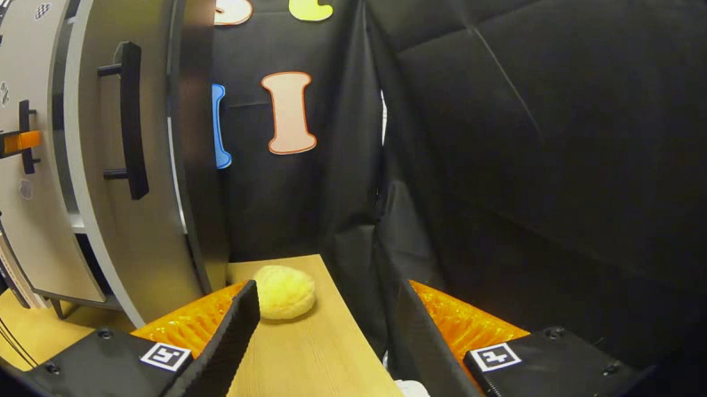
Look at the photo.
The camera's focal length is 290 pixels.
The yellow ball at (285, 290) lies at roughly 19cm from the camera.
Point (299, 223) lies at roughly 30cm from the camera.
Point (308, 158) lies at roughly 28cm from the camera.
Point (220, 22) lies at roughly 20cm from the camera.
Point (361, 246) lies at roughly 32cm from the camera.
